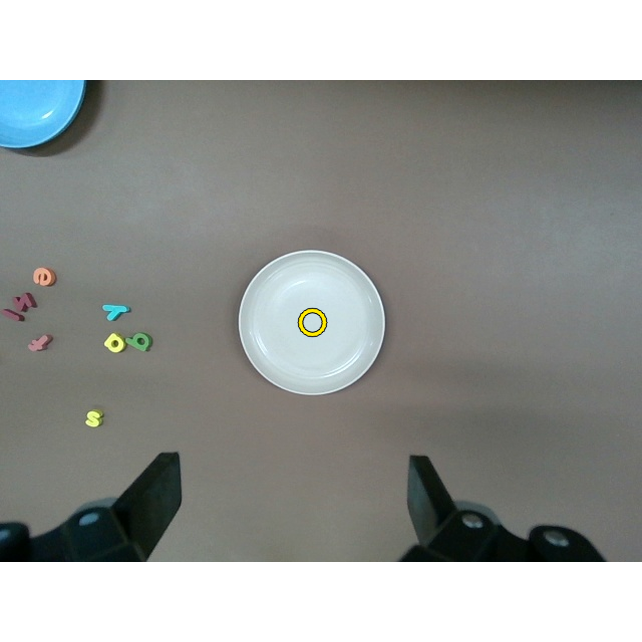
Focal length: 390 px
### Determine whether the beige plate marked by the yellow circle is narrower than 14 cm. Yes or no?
no

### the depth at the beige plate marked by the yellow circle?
54.6 cm

